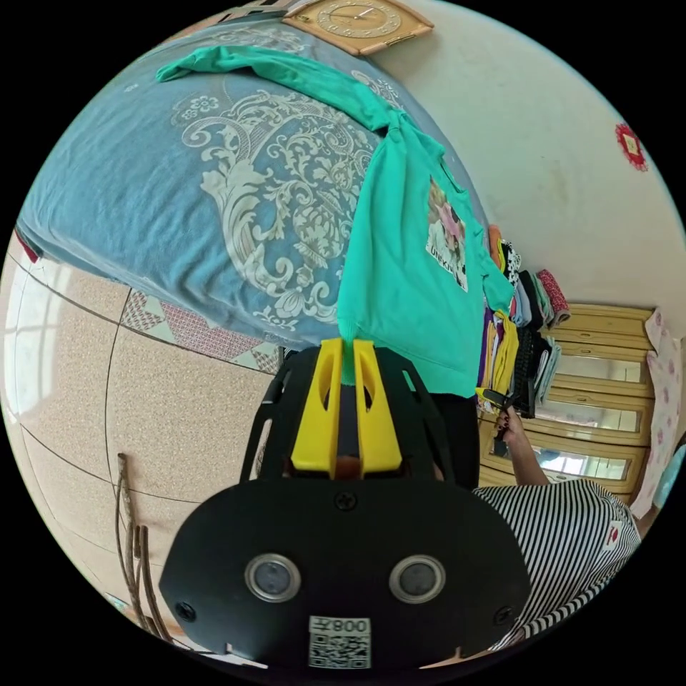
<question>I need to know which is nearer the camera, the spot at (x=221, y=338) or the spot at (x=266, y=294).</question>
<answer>Comparing the spot at (x=221, y=338) with the spot at (x=266, y=294), the nearer to the camera is the spot at (x=266, y=294).</answer>
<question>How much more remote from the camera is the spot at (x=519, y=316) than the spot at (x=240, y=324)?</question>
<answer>Along the optical axis, the spot at (x=519, y=316) is offset behind the spot at (x=240, y=324) by 34.7 in.</answer>
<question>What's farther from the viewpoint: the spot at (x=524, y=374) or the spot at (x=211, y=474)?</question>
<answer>Comparing the spot at (x=211, y=474) and the spot at (x=524, y=374), the more distant object is the spot at (x=524, y=374).</answer>
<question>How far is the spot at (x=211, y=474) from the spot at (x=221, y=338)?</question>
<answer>From the spot at (x=211, y=474) to the spot at (x=221, y=338) it is 24.4 in.</answer>
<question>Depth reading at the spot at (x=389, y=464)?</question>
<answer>From the viewpoint of this photo, the spot at (x=389, y=464) is 2.4 in away.</answer>
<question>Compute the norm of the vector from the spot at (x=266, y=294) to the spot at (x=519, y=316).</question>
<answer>The distance from the spot at (x=266, y=294) to the spot at (x=519, y=316) is 66.4 in.</answer>
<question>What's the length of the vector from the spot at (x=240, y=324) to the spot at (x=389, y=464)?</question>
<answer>A straight line from the spot at (x=240, y=324) to the spot at (x=389, y=464) would be 11.0 in long.</answer>
